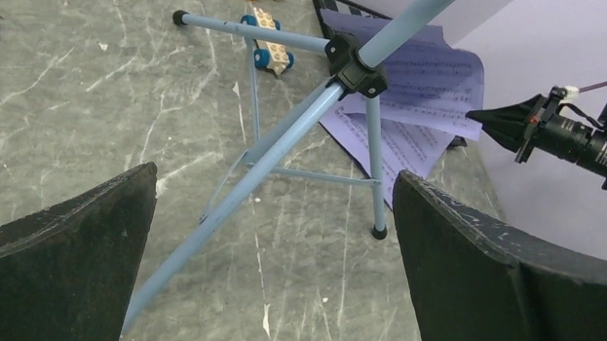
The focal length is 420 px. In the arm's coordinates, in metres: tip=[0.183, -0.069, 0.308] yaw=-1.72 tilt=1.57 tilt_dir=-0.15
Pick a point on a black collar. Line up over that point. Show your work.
Black collar: pixel (355, 67)
Spot straight below the gripper: (73, 331)
Offset right in the image ≈ 0.105 m
Offset up in the image ≈ 0.164 m
Image right, in the arm's axes = (cos(yaw), sin(yaw)) = (cos(-1.72), sin(-1.72)) = (-0.149, -0.989)
Image up, in the arm's axes = (-sin(yaw), cos(yaw)) = (0.989, -0.149)
Move = offset right × image right + offset up × image up = 0.105 × (-0.149, -0.989) + 0.164 × (0.989, -0.149) = (0.147, -0.128) m
Target = tip + move = (0.183, -0.069) + (0.147, -0.128) = (0.330, -0.197) m
Length of the move = √(0.147² + (-0.128)²) = 0.195 m
Already lined up (within 0.02 m)? 0.195 ≥ 0.02, so no
